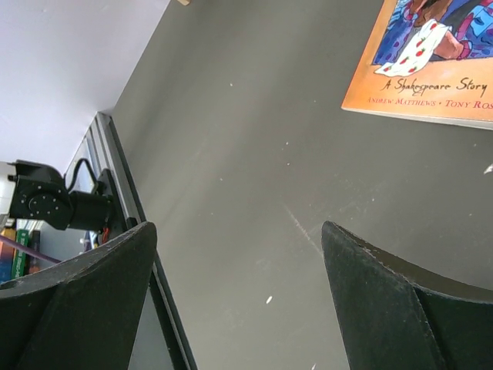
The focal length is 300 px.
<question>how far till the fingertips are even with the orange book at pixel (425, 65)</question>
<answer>around 11.6 cm</answer>
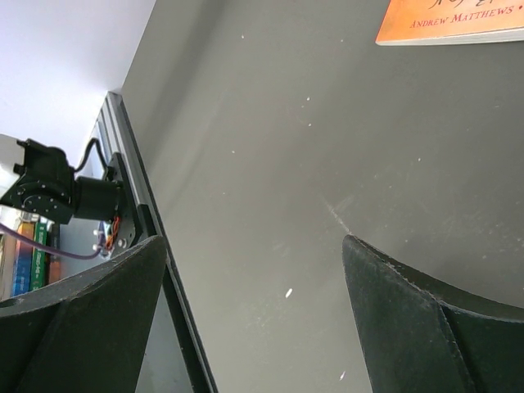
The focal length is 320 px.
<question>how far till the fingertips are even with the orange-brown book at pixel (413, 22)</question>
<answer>around 11.4 cm</answer>
